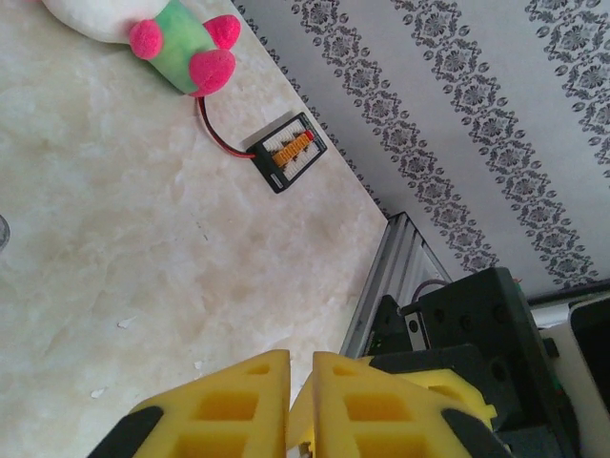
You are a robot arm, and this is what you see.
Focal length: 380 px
depth from camera for the spot at x=566, y=393
A) 477 millimeters
B) 137 millimeters
C) 256 millimeters
D) 890 millimeters
B
depth from camera for the spot at x=85, y=347
A) 712 millimeters
B) 436 millimeters
C) 267 millimeters
D) 1163 millimeters
C
depth from camera for the spot at x=553, y=193
A) 909 millimeters
B) 601 millimeters
B
depth from camera for the spot at x=250, y=164
A) 129 millimeters
B) 243 millimeters
C) 458 millimeters
D) 68 millimeters
C
depth from camera for the spot at x=313, y=89
A) 658 millimeters
B) 1396 millimeters
C) 2964 millimeters
A
